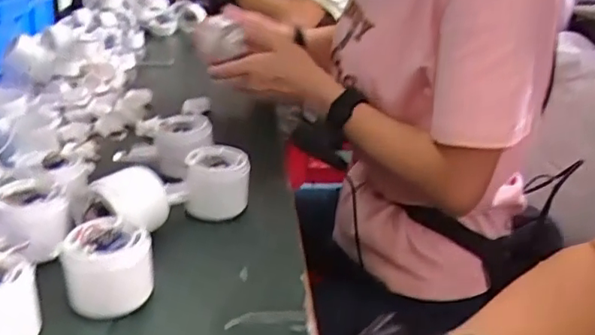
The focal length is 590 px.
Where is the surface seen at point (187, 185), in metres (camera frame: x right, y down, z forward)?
(-0.099, 0.017, 0.528)

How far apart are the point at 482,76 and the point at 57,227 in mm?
409

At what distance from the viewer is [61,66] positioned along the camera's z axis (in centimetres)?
75.3

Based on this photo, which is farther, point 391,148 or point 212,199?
point 391,148

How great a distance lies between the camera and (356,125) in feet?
2.18

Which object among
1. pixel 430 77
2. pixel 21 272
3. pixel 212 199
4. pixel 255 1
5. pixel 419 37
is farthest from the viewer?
pixel 255 1

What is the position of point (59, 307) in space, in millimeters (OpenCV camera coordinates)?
(-168, 99, 415)

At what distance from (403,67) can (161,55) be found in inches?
23.47

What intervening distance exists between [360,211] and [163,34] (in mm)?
567

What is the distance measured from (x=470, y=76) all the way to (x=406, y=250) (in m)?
0.25

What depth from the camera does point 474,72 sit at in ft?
1.87

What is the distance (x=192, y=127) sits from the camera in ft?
1.98

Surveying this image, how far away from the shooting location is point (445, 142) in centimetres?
56.8

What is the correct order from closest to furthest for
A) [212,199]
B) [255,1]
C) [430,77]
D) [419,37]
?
[212,199], [430,77], [419,37], [255,1]

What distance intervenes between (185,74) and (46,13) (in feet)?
0.80

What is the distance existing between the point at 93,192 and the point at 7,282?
12.1 centimetres

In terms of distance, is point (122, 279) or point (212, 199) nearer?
point (122, 279)

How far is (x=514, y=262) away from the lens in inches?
28.67

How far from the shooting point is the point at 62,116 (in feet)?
2.39

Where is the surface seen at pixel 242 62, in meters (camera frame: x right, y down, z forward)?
(-0.066, -0.125, 0.699)

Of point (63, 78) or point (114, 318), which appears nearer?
point (114, 318)

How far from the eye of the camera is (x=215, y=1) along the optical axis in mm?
1348

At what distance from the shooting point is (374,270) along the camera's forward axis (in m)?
0.76
